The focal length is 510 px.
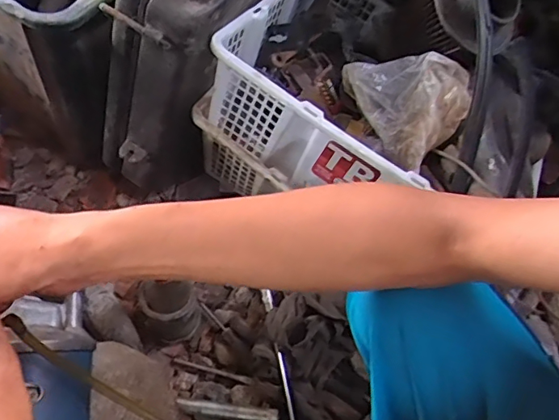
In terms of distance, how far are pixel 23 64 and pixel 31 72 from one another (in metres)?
0.014

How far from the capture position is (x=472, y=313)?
1.302ft

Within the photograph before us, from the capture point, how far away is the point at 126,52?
667mm

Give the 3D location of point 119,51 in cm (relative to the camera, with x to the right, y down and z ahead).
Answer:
(-21.2, -21.1, 67.4)

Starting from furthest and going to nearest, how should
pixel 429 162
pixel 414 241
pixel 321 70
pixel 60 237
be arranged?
pixel 321 70 → pixel 429 162 → pixel 414 241 → pixel 60 237

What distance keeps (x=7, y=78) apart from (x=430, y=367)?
77.3 centimetres

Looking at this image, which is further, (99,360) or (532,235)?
(99,360)

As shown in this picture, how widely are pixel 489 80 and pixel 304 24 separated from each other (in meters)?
0.289

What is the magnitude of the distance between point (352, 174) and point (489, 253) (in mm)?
363

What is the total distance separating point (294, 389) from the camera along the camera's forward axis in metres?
0.728

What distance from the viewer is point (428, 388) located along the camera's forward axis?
39.3cm

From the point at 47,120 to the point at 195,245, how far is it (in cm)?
68.5

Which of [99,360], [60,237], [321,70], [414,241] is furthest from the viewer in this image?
[321,70]

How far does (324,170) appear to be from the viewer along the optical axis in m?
0.698

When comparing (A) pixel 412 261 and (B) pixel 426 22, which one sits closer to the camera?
(A) pixel 412 261

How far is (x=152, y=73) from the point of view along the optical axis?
0.659 metres

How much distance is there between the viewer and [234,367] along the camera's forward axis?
78.2cm

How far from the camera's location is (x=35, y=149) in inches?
37.66

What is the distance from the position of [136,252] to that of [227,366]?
53.3 centimetres

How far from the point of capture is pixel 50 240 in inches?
11.12

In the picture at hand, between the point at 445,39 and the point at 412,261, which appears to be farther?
the point at 445,39

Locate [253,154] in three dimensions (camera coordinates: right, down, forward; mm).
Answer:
(-39, -83, 760)

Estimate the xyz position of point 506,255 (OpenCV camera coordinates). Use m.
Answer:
(0.140, 0.028, 0.313)
